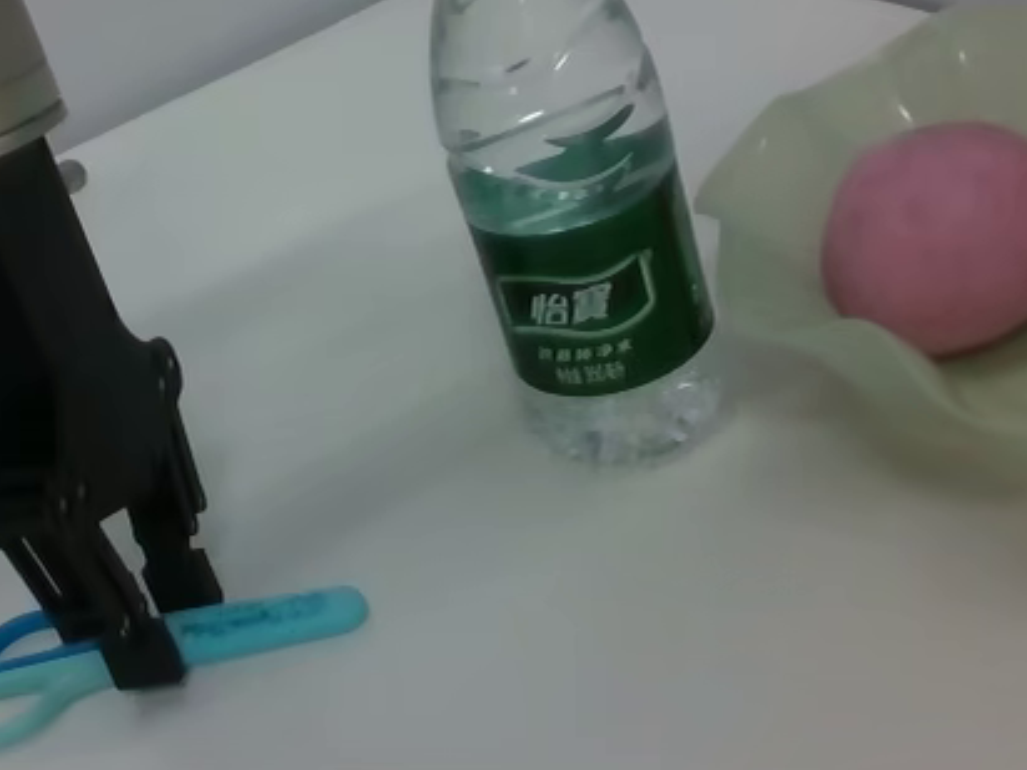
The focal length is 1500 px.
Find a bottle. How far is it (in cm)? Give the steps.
Position in the image: (547, 80)
Edges: (452, 172), (666, 111)
Size in the image = √((666 - 452)² + (172 - 111)²) = 223 px
Physical size ≈ 5.6 cm
Distance = focal length × physical size / size in the image = 1500 × 5.6 / 223 = 37.7 cm
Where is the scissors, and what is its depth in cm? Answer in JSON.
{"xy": [220, 634], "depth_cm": 42.3}
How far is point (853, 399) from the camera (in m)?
0.426
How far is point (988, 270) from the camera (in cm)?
39.2
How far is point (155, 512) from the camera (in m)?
0.422
